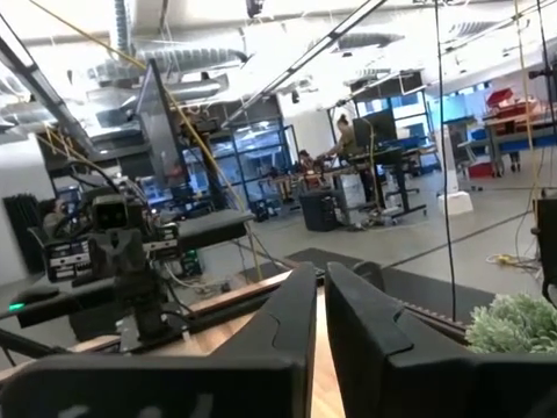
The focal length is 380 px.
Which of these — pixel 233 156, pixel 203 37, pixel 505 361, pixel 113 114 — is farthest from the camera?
pixel 233 156

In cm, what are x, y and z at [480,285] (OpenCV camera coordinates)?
(140.4, 52.6, 255.3)

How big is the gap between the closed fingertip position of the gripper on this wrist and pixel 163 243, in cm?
52.3

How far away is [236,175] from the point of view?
5796 mm

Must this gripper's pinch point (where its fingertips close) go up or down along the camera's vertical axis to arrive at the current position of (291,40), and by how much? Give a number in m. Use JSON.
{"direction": "up", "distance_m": 2.054}

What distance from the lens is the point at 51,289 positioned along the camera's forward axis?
3.612ft

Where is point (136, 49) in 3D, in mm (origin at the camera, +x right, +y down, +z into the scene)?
(-1558, -1752, 4153)

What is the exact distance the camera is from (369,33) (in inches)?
193.65

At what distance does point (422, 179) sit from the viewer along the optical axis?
17.961 ft

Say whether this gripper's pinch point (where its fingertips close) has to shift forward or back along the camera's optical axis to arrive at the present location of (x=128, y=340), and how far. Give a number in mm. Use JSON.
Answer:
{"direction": "forward", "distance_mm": 621}

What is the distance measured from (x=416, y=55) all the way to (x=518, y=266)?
12.582 ft

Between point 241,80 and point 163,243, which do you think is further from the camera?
point 241,80

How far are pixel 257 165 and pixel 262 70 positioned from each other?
1.383 meters

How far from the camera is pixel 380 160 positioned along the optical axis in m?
4.657

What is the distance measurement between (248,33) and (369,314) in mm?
4806

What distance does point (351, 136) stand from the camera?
4787 mm

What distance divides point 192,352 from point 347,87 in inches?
214.24

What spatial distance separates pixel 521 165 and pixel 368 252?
337.6 centimetres

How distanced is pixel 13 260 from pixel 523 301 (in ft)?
19.818

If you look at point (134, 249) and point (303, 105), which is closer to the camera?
point (134, 249)

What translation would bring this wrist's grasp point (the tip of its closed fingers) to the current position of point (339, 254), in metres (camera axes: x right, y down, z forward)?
(0.642, 0.472, 3.911)

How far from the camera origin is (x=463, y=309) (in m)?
2.304

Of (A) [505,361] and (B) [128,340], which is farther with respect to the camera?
(B) [128,340]

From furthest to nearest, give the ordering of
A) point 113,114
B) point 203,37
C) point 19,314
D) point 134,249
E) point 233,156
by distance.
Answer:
1. point 233,156
2. point 113,114
3. point 203,37
4. point 19,314
5. point 134,249

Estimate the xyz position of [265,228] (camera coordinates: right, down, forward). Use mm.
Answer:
(-208, 304, 6014)

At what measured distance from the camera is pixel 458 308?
233.4 centimetres

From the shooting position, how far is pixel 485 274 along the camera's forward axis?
8.873ft
